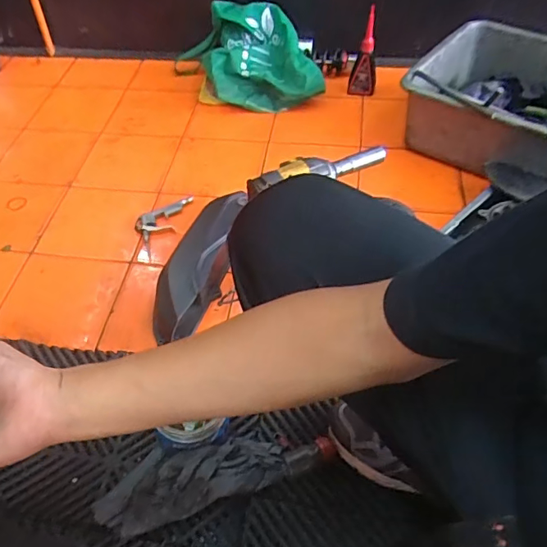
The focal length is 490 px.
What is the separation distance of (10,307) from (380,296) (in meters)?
0.68

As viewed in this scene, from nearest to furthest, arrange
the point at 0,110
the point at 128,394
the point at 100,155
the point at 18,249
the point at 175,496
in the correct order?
the point at 128,394
the point at 175,496
the point at 18,249
the point at 100,155
the point at 0,110

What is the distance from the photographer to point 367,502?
60.1 cm

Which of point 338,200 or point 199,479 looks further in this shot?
point 199,479

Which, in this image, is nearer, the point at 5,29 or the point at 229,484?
the point at 229,484

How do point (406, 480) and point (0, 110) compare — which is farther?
point (0, 110)

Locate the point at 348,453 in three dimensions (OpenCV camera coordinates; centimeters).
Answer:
(9.6, 23.6, 62.1)

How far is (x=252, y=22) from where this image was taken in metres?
1.17

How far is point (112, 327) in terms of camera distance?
76.8 cm

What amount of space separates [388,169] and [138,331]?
0.62m

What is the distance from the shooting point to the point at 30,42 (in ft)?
4.41

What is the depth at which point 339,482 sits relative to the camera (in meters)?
0.61

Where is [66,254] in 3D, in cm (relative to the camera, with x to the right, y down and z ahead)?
(-38.6, -3.3, 87.9)

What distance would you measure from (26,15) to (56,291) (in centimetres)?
88.7

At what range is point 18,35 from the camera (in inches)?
52.27

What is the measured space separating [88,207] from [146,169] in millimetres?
168

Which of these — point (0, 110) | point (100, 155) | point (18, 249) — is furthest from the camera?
point (0, 110)

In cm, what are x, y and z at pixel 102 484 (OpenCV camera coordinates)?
(-23.2, 28.7, 61.5)

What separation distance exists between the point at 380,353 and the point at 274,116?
94.2cm

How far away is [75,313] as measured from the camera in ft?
2.58

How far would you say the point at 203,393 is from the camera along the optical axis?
0.33 m

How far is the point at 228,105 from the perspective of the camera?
1.16 metres

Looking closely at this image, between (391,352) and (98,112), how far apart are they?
1017mm
